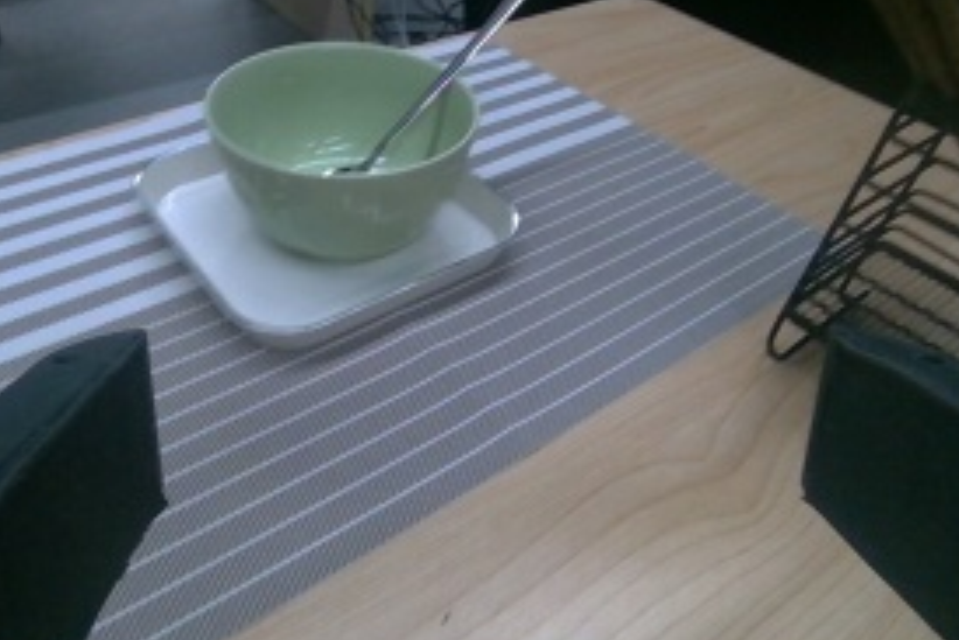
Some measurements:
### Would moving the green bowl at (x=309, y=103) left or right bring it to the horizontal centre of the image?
Right

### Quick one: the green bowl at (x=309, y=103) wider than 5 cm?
Yes

